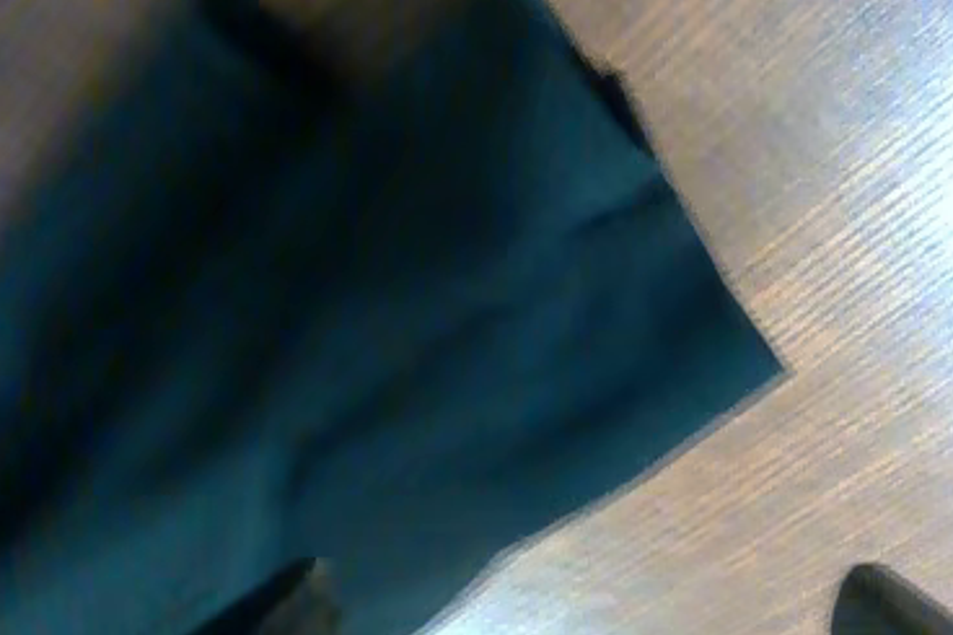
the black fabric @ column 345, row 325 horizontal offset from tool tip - 5.2 centimeters to the left
